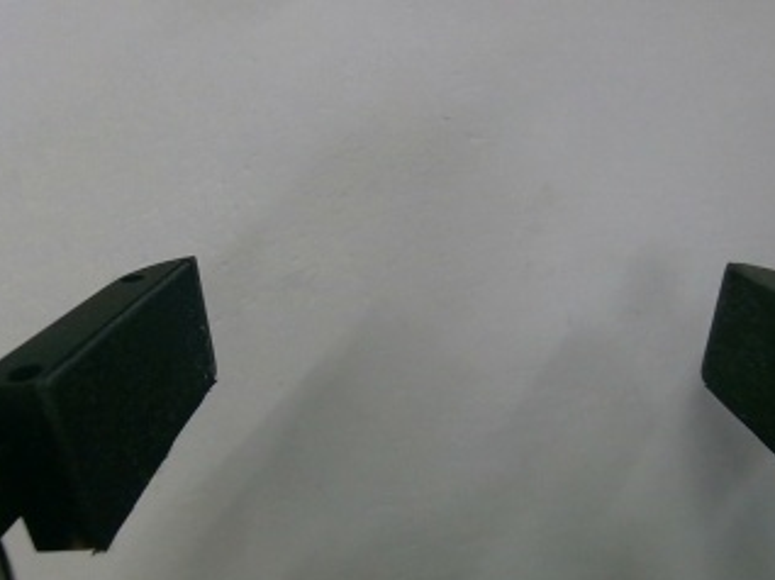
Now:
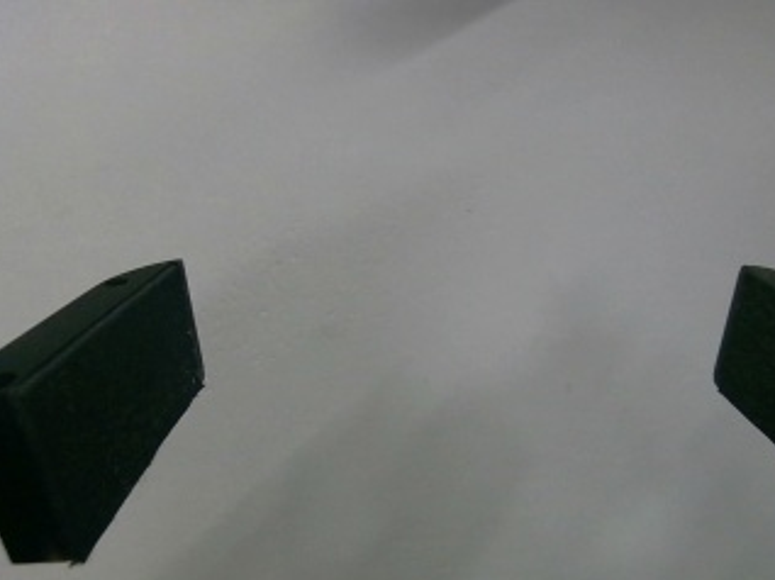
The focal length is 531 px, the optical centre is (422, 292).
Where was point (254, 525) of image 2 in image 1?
[236, 502]
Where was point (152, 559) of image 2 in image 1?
[139, 543]
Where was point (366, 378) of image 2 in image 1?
[341, 334]
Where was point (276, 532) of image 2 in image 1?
[258, 509]
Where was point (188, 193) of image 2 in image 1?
[136, 143]
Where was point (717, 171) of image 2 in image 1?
[759, 25]
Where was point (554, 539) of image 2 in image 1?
[559, 499]
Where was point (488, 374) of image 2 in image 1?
[477, 315]
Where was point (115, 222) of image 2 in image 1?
[64, 187]
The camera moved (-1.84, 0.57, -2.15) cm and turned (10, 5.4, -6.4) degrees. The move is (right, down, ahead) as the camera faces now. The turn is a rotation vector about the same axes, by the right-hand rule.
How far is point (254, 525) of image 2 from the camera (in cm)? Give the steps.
Same point in image 1: (236, 502)
Lens distortion: small
Without the rotation = (236, 502) rotated by (-10, -5.4, 6.4) degrees = (126, 601)
Disparity in x = 126 - 254 = -128 px
Pixels from centre = 126 - 422 = -296 px
Depth = (focal length * move right - pixels from centre * move ahead) / disparity = (531 * (-1.84) - (-296) * (-2.15)) / (-128) = (-977.04 - 636.4) / (-128) = -1613.44 / (-128) = 12.6 cm
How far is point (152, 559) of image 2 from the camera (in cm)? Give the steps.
Same point in image 1: (139, 543)
Lens distortion: small
Without the rotation = (139, 543) rotated by (-10, -5.4, 6.4) degrees = (-1, 646)
Disparity in x = -1 - 152 = -153 px
Pixels from centre = -1 - 422 = -423 px
Depth = (focal length * move right - pixels from centre * move ahead) / disparity = (531 * (-1.84) - (-423) * (-2.15)) / (-153) = (-977.04 - 909.45) / (-153) = -1886.49 / (-153) = 12.3 cm
